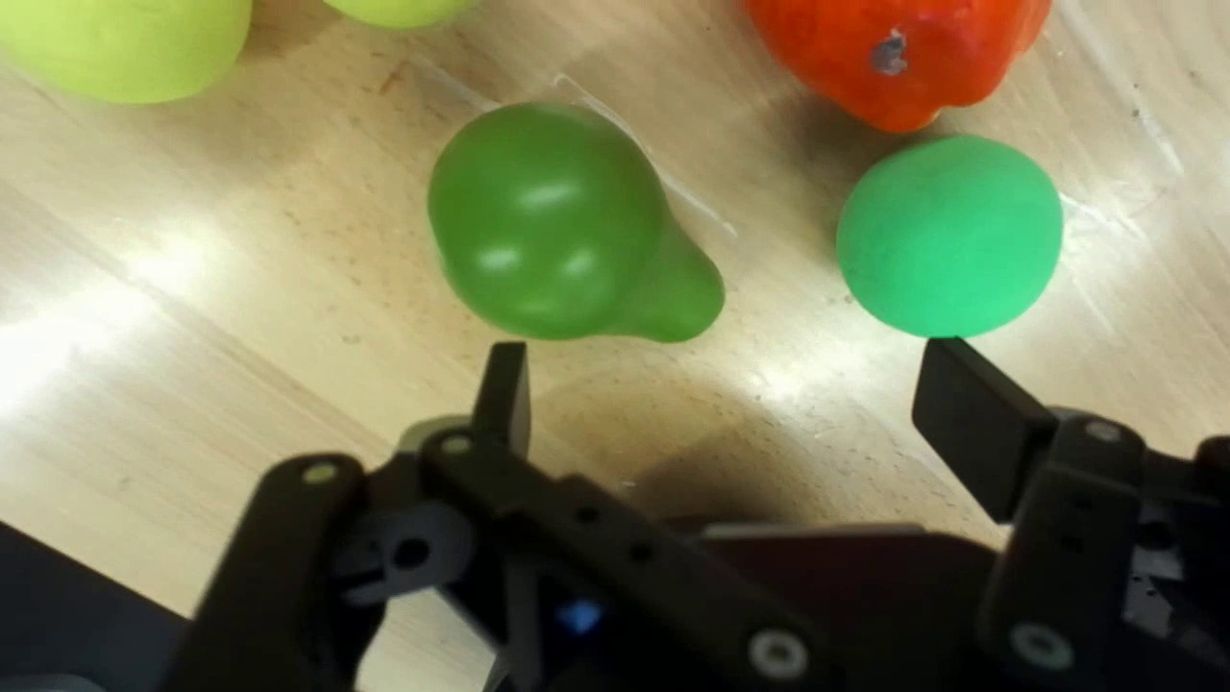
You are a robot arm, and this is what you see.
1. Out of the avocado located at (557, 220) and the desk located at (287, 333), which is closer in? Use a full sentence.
Looking at the avocado located at (557, 220) and the desk located at (287, 333), what sits nearer the lens is the avocado.
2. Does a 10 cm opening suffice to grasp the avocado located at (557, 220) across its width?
yes
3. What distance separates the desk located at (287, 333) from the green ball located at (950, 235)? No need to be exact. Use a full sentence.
Between the desk located at (287, 333) and the green ball located at (950, 235), the distance is 21 cm.
